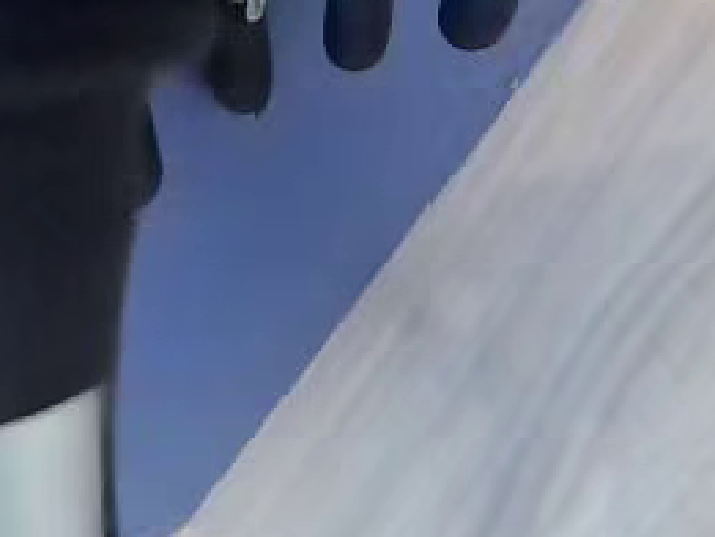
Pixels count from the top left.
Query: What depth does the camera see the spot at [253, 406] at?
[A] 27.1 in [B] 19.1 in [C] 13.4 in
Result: [C]
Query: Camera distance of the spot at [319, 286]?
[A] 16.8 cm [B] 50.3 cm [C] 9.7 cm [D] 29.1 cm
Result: [D]
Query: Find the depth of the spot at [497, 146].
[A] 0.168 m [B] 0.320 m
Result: [B]
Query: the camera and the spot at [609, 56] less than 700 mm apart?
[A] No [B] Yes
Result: [B]
